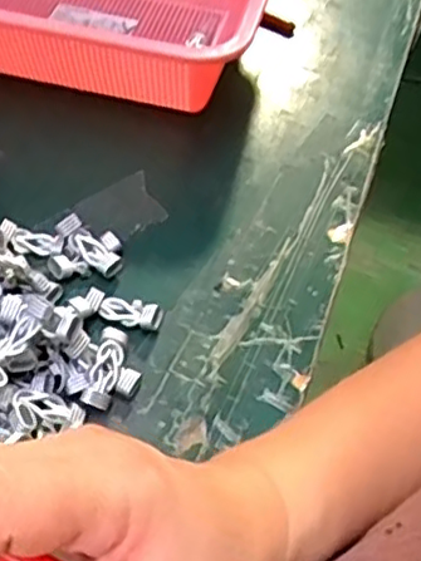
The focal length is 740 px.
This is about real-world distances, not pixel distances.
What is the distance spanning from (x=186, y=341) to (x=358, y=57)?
29.8 centimetres

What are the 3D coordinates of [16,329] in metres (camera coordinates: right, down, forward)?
(-0.101, 0.025, 0.383)

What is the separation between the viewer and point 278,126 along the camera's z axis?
1.726 feet

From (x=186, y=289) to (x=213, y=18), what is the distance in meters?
0.265

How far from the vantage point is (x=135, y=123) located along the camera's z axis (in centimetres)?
52.5

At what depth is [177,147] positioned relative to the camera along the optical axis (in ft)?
1.702

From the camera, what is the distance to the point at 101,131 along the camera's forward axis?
0.521m

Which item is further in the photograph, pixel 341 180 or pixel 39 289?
pixel 341 180

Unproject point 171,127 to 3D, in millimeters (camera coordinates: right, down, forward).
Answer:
(-28, -109, 528)

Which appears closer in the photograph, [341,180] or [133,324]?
[133,324]

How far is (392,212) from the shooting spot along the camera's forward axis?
4.932 feet

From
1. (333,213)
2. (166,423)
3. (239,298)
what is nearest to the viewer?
(166,423)

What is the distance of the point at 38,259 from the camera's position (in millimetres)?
437

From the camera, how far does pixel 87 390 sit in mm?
382

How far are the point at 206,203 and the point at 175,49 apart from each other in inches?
3.89

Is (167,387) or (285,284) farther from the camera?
(285,284)

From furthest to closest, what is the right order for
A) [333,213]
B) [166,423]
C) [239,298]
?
1. [333,213]
2. [239,298]
3. [166,423]

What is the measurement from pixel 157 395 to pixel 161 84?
0.216 meters

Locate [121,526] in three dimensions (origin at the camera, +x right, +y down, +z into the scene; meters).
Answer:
(-0.023, 0.064, 0.195)

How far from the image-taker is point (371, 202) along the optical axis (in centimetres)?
150.1

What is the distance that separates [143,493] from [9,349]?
0.196m

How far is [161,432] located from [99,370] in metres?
0.045

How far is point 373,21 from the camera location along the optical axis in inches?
23.72
